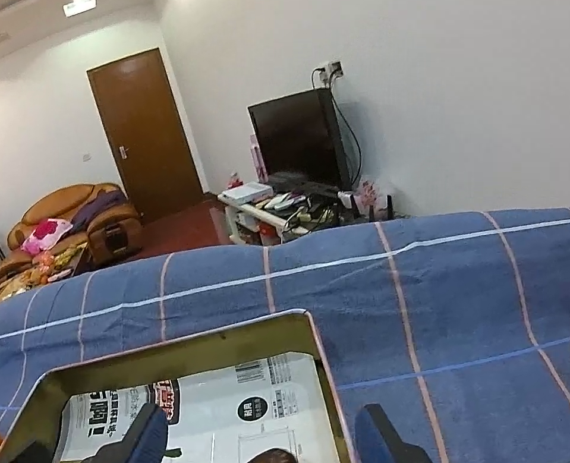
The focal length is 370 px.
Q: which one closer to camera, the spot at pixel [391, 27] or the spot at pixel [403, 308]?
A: the spot at pixel [403, 308]
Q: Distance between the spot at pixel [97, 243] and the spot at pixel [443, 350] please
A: 3.30 m
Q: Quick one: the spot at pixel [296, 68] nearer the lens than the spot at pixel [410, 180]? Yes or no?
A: no
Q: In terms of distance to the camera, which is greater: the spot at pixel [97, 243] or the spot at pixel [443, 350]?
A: the spot at pixel [97, 243]
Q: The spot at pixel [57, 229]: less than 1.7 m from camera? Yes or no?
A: no
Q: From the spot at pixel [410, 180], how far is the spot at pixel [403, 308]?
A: 1.22 m
